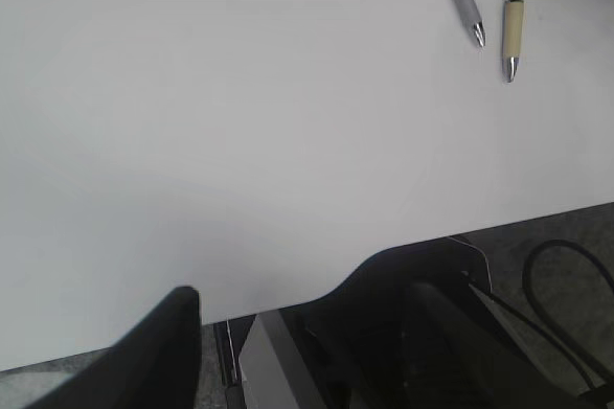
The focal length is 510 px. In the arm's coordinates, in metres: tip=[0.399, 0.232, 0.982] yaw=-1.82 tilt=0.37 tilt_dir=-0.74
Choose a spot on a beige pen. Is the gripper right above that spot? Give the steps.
Beige pen: pixel (515, 2)
Spot straight below the gripper: (237, 222)
Error right in the picture ≈ 0.186 m
Error up in the picture ≈ 0.148 m
Picture right, in the arm's axes = (cos(yaw), sin(yaw)) = (cos(-1.82), sin(-1.82)) = (-0.247, -0.969)
Picture up, in the arm's axes = (-sin(yaw), cos(yaw)) = (0.969, -0.247)
Move = error right * picture right + error up * picture up = 0.186 * (-0.247, -0.969) + 0.148 * (0.969, -0.247) = (0.097, -0.217) m
Target = tip + move = (0.399, 0.232) + (0.097, -0.217) = (0.496, 0.015) m
Distance to move = sqrt(0.097^2 + (-0.217)^2) = 0.238 m
Lined up (within 0.02 m)? 0.238 >= 0.02, so no
